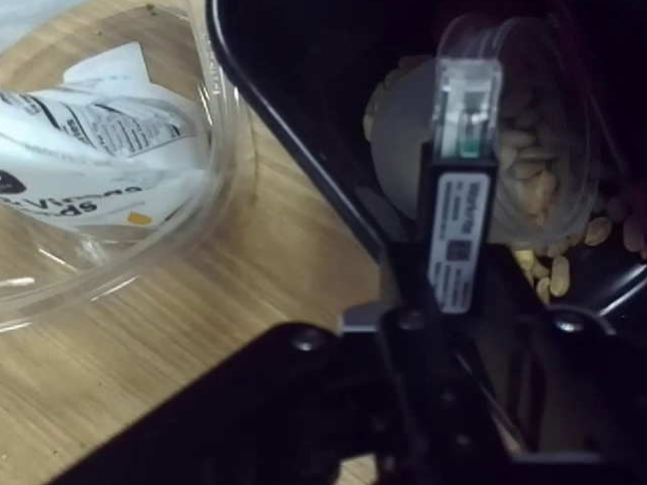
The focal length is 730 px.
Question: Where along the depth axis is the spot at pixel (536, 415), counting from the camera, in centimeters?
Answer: 13.1 centimeters

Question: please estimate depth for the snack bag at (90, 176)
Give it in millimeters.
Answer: 247 millimeters

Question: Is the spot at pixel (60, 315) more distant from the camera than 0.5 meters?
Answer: no

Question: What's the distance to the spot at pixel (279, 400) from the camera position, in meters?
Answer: 0.106 meters

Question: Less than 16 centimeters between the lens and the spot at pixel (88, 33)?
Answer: no

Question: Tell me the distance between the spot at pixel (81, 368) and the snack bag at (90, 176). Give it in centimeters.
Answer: 16.8 centimeters

